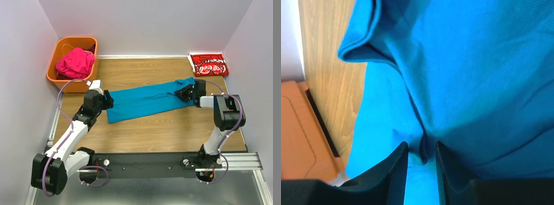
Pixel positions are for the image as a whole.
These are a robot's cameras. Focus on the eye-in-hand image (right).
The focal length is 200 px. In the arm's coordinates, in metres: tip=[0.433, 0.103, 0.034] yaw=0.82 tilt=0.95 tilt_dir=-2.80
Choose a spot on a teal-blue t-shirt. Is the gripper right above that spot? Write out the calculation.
Teal-blue t-shirt: at (492, 74)
Spot straight below the gripper: (431, 141)
Error right in the picture ≈ 0.045 m
Error up in the picture ≈ 0.062 m
Picture right, in the arm's axes = (cos(yaw), sin(yaw)) = (cos(0.82), sin(0.82)) = (0.682, 0.731)
Picture up, in the arm's axes = (-sin(yaw), cos(yaw)) = (-0.731, 0.682)
Move = error right × picture right + error up × picture up = 0.045 × (0.682, 0.731) + 0.062 × (-0.731, 0.682) = (-0.015, 0.075) m
Goal = tip + move = (0.433, 0.103) + (-0.015, 0.075) = (0.418, 0.178) m
Distance to move = √((-0.015)² + 0.075²) = 0.076 m
Lined up (within 0.02 m)? 0.076 ≥ 0.02, so no
